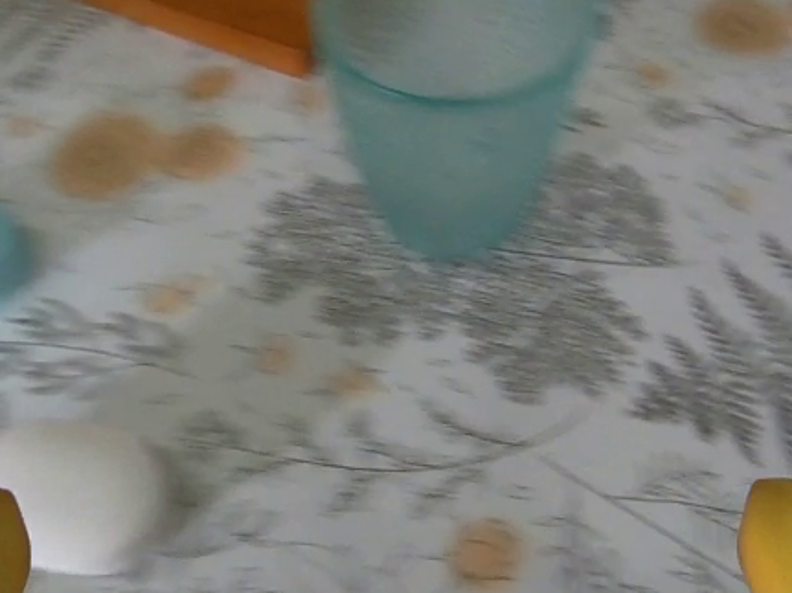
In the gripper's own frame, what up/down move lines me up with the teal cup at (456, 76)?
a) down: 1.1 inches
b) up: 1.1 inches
b

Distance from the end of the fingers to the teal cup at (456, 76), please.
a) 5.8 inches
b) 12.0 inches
a

